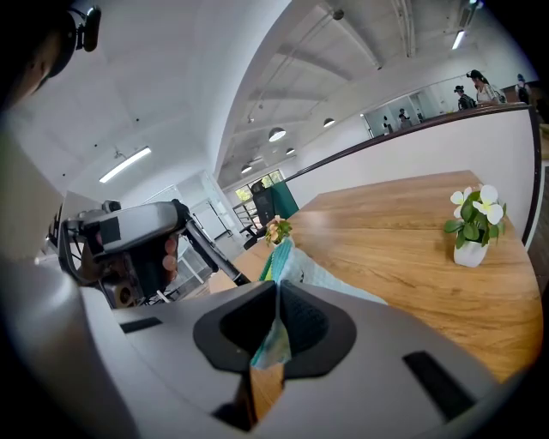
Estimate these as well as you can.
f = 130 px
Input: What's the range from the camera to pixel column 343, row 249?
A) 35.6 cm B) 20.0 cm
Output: A)
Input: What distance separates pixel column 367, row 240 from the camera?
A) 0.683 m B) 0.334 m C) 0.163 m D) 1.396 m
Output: B)
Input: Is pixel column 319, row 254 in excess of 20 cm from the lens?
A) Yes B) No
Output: A)
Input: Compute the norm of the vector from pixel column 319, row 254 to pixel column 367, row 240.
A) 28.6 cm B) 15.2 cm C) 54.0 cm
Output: B)
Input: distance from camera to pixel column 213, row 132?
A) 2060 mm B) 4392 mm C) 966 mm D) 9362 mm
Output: A)
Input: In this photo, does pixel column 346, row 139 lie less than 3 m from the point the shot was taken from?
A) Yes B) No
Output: B)
